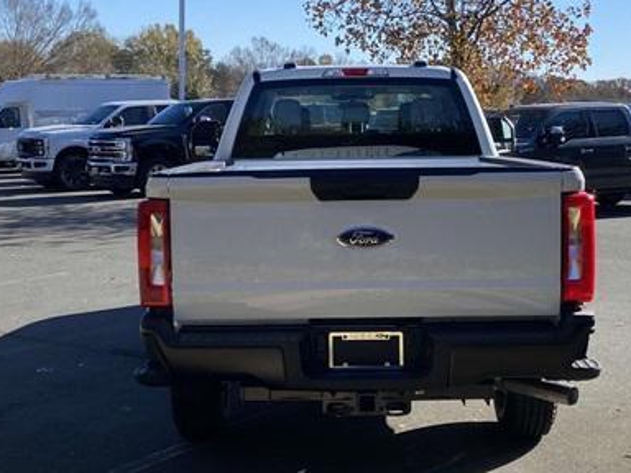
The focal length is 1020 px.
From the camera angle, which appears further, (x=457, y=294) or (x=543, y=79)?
(x=543, y=79)

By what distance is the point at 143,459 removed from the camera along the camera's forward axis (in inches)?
215

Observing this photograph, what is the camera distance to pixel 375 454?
5.54 m

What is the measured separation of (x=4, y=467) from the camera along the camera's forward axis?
5.40 m

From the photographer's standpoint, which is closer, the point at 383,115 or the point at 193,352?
the point at 193,352

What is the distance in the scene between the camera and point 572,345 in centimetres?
438

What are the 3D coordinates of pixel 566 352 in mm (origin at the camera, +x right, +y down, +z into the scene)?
(1091, 504, 4385)

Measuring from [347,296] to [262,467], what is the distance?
140 cm

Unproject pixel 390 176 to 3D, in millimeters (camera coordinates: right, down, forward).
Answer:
(321, -257, 4355)

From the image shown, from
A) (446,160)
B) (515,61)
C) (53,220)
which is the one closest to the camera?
(446,160)

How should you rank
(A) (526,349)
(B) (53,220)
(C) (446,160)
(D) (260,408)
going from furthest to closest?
(B) (53,220) → (D) (260,408) → (C) (446,160) → (A) (526,349)

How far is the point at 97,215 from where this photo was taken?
18.0 m

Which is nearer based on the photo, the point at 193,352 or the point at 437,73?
the point at 193,352

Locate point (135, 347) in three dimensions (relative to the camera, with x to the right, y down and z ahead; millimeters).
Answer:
(-1405, 867, 7987)

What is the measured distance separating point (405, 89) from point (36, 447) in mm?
3143

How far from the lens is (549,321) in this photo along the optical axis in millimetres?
4443

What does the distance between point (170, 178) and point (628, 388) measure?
3.81 m

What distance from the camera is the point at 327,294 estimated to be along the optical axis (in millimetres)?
4435

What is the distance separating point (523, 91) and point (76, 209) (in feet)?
34.9

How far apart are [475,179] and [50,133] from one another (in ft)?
65.7

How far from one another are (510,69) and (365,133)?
16.6m

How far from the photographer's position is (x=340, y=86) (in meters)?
6.56

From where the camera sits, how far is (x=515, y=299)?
4.43 metres
